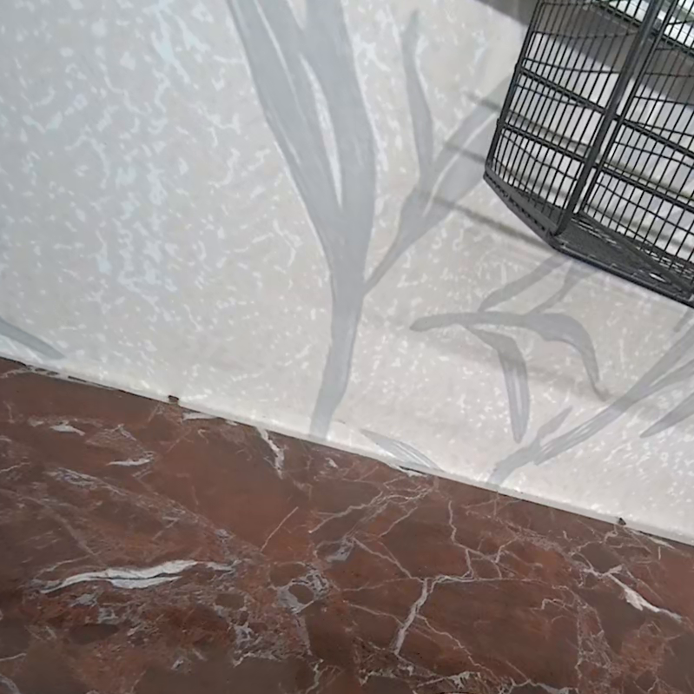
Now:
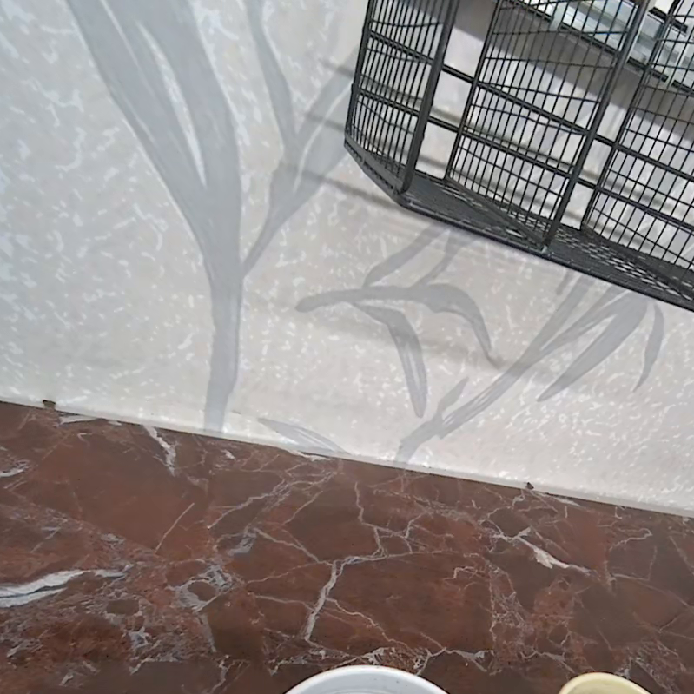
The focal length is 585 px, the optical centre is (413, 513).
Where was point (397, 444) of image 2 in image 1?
[491, 466]
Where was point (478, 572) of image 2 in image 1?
[566, 606]
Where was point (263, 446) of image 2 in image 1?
[364, 457]
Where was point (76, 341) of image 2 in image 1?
[205, 344]
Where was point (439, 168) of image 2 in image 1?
[570, 201]
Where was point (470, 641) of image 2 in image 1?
[555, 676]
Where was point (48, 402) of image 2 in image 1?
[173, 398]
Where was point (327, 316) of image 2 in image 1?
[439, 337]
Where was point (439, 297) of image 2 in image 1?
[551, 326]
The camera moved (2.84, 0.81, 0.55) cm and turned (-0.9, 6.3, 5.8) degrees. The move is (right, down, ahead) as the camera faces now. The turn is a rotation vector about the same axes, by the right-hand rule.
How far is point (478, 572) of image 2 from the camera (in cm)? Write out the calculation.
In image 1: (566, 606)
Lens distortion: small
Corrected for the turn = (566, 606) rotated by (0.9, -6.3, -5.8) degrees = (507, 582)
Shift in x = 507 - 478 = 29 px
Pixels from centre = 507 - 413 = 94 px
Depth = (focal length * move right - pixels from centre * move ahead) / shift = (585 * 2.84 - 94 * 0.55) / 29 = (1661.4 - 51.7) / 29 = 1609.7 / 29 = 55.5 cm
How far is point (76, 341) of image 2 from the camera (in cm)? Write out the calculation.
In image 1: (205, 344)
Lens distortion: small, but non-square pixels can throw off triangulation
Depth by eye ~ 50.6 cm
